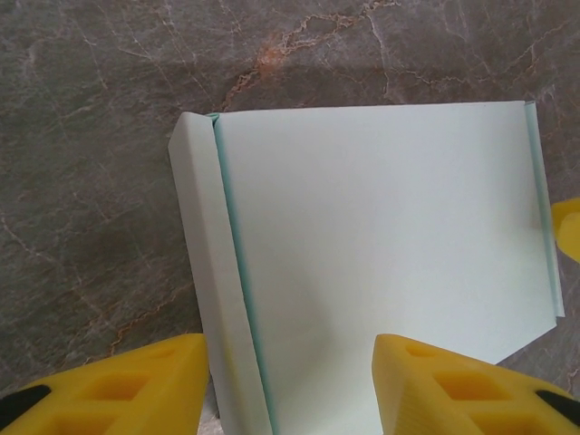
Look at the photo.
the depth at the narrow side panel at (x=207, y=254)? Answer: About 3.7 inches.
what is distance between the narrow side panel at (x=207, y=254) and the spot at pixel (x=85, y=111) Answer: About 2.5 inches apart.
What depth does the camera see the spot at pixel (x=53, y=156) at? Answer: Close to 4.2 inches.
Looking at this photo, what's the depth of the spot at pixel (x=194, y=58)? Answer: That's 5.1 inches.
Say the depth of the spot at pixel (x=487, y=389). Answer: I'd estimate 2.7 inches.
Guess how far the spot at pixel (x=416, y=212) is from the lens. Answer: Looks like 4.9 inches.
